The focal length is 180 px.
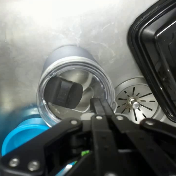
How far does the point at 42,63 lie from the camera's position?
29.8 cm

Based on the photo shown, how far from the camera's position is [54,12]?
271mm

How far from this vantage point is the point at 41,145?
0.308ft

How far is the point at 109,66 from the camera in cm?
31.4

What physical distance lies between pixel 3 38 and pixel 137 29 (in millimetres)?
212

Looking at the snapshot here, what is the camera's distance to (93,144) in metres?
0.093

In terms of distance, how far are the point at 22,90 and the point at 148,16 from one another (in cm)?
23.6

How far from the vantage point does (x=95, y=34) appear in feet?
0.957

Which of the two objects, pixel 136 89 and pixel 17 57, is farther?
pixel 136 89

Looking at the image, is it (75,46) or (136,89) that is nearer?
(75,46)

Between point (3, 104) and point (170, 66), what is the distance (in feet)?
0.926

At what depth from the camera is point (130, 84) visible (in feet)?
1.091

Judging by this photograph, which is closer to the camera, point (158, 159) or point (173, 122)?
point (158, 159)

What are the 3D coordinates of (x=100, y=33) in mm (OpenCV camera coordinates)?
(19, -88, 292)

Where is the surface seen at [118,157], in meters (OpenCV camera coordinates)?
(0.014, 0.031, 0.082)

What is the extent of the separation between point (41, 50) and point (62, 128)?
20.7 cm

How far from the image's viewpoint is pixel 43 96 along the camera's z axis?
207 mm
